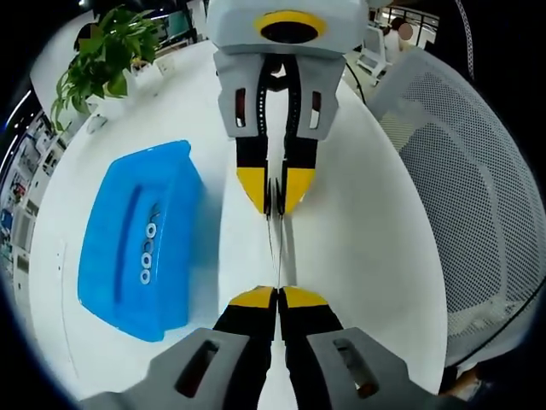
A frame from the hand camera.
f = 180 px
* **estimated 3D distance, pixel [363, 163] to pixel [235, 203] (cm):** 15
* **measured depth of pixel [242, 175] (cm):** 13
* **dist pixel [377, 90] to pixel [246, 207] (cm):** 30
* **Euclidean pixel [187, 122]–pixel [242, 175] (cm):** 21
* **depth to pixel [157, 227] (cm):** 16
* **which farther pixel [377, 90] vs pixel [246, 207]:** pixel [377, 90]
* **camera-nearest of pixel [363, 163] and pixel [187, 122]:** pixel [363, 163]
